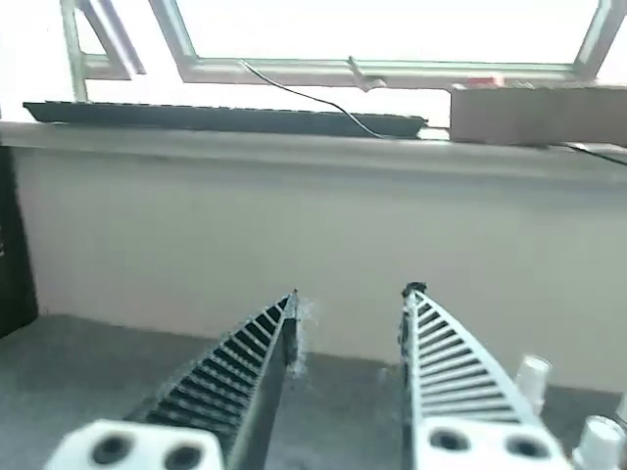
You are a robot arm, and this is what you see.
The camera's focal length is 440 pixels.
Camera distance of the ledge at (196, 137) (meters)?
0.487 m
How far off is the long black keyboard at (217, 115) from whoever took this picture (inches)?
18.7 in
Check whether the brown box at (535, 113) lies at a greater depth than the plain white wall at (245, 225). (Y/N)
N
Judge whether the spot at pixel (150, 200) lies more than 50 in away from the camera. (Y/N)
N
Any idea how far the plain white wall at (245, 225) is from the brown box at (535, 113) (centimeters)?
32.7 cm
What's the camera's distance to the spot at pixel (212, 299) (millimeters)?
569 mm
